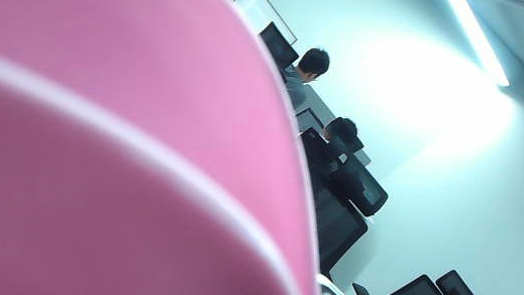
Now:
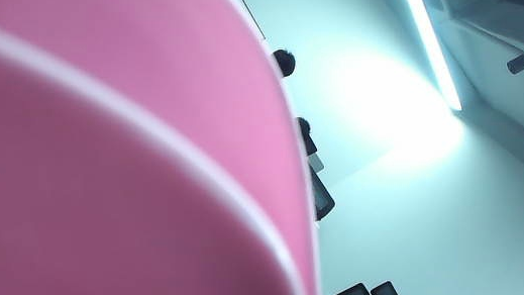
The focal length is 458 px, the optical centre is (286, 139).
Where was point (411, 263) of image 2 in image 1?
[474, 249]
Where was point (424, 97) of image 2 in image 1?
[467, 77]
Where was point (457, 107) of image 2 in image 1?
[504, 83]
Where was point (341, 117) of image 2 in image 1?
[383, 108]
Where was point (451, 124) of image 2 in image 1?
[500, 102]
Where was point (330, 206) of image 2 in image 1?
[384, 199]
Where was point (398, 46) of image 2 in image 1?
[433, 29]
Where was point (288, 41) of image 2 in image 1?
[320, 40]
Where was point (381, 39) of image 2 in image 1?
[415, 24]
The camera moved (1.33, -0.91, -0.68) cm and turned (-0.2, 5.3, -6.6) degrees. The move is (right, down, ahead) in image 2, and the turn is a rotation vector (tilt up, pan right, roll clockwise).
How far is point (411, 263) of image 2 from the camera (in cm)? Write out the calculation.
Match in image 1: (474, 249)
Lens distortion: small
Corrected for the turn = (474, 249) rotated by (0.2, -5.3, 6.6) degrees = (413, 262)
Parallax in x = 413 - 411 = 2 px, too small to triangulate
Depth by eye ≈ 367.7 cm
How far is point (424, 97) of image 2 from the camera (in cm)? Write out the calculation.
Match in image 1: (467, 77)
Lens distortion: small
Corrected for the turn = (467, 77) rotated by (0.2, -5.3, 6.6) degrees = (426, 96)
Parallax in x = 426 - 424 = 2 px, too small to triangulate
Depth by eye ≈ 469.8 cm
